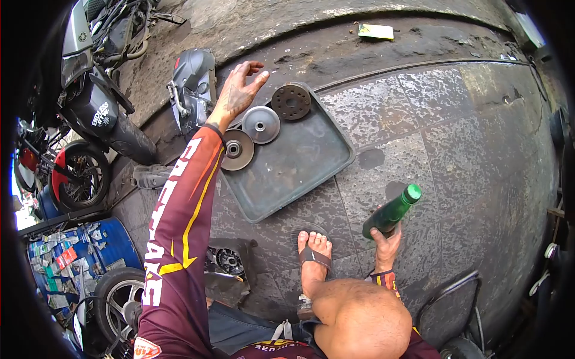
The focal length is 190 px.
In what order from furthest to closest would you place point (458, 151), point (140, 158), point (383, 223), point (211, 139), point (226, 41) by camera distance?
1. point (226, 41)
2. point (140, 158)
3. point (458, 151)
4. point (383, 223)
5. point (211, 139)

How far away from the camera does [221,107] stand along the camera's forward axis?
28.4 centimetres

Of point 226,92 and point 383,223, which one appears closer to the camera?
point 226,92

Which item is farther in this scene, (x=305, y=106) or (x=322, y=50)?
(x=322, y=50)

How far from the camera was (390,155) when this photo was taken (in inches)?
18.58

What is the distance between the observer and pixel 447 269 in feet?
1.462

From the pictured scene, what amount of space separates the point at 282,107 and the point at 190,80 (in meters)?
0.378

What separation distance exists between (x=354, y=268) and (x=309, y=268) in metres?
0.162

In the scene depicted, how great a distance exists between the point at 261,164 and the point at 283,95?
0.212 meters

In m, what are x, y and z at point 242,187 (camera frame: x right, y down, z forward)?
(-0.166, 0.028, 0.551)

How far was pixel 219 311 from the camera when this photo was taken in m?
0.377

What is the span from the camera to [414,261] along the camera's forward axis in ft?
1.564

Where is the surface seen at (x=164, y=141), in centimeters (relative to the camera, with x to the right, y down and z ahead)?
(-59.0, -16.8, 66.4)

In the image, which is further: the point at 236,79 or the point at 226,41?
the point at 226,41

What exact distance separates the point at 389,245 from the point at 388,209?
0.105 m

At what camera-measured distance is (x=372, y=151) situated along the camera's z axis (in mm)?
483

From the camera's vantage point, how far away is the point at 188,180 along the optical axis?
0.798 feet

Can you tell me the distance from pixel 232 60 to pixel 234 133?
1.143ft

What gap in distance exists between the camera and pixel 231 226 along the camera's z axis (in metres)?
0.589

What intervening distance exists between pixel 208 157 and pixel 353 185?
382mm

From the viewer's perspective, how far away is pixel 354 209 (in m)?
0.508

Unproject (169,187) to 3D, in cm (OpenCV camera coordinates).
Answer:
(-18.9, 1.3, 22.8)

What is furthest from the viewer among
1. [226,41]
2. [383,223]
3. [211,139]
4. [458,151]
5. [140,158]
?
[226,41]
